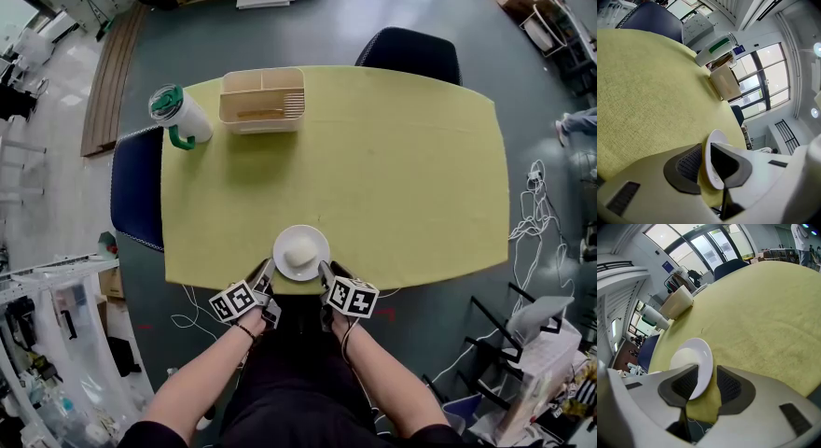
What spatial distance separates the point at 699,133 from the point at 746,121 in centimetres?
452.7

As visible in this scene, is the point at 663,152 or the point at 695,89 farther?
the point at 695,89

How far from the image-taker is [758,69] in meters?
2.48

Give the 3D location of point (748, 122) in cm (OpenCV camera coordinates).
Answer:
(250.2, 65.6, 390.7)

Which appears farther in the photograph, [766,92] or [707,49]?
[766,92]

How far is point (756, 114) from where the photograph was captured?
3834 mm

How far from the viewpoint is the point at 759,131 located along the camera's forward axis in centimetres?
417.9

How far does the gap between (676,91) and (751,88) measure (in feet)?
12.92

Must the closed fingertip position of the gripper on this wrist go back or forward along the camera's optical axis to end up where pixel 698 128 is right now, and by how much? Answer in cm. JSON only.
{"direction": "forward", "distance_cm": 2.3}

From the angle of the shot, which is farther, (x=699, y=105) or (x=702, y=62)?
(x=702, y=62)

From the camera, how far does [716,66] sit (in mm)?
2162

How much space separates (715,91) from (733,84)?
0.11 m

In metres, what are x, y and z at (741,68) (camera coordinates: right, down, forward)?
(1.543, -2.038, 2.670)

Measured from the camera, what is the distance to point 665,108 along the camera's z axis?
8.7cm

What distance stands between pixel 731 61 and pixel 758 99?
262.4 cm

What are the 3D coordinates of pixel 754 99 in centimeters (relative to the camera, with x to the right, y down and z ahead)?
(256.1, -72.3, 334.0)

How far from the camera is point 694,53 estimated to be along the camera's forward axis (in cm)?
34.6

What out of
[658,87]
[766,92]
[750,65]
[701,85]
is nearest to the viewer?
[658,87]

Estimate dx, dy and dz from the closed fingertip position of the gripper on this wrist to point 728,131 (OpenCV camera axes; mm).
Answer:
(86, 38, 186)

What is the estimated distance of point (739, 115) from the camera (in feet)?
2.72

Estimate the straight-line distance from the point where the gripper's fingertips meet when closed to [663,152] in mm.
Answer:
75

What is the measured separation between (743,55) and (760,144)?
22.404ft

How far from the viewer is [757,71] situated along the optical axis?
2529 millimetres

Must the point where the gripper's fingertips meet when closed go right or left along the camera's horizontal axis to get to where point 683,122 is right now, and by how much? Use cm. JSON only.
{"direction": "left", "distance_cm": 4.5}

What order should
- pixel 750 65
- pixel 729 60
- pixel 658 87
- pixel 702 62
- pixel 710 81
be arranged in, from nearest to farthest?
pixel 658 87
pixel 702 62
pixel 710 81
pixel 729 60
pixel 750 65

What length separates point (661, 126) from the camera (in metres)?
0.07

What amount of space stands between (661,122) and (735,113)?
0.83m
